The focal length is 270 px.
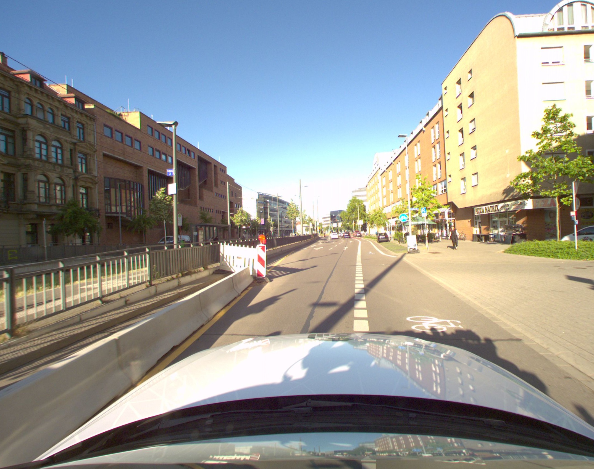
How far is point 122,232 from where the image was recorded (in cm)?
4146

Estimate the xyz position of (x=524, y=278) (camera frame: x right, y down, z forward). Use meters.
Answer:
(6.71, 1.29, 7.16)

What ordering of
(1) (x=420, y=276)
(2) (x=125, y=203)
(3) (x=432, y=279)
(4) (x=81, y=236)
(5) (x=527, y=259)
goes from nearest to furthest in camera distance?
1. (3) (x=432, y=279)
2. (1) (x=420, y=276)
3. (5) (x=527, y=259)
4. (4) (x=81, y=236)
5. (2) (x=125, y=203)

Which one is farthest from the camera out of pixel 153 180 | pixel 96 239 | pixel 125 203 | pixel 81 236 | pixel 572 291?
pixel 153 180

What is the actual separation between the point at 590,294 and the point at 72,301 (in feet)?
35.2

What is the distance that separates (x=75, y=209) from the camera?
2913 cm

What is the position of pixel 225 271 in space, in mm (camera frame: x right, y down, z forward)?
(-2584, 1339, 10335)

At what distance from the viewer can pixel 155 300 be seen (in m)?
6.42

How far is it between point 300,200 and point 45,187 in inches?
1106

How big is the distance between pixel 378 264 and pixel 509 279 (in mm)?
6254

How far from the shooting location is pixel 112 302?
5.78 m

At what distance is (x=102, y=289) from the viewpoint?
6.82m

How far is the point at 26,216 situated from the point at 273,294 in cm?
3176

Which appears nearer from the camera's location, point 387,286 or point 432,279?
point 387,286

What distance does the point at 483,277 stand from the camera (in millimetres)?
7938

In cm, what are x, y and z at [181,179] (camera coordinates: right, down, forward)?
(-2330, -1116, 5811)

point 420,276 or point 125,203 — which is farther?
point 125,203

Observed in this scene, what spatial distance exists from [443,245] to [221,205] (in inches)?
2405

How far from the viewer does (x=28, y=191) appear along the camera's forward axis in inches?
1141

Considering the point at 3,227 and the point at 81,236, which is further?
the point at 81,236

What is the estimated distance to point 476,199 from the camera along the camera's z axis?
83.1 ft

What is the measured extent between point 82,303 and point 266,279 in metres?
4.54

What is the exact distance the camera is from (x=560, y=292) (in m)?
5.53
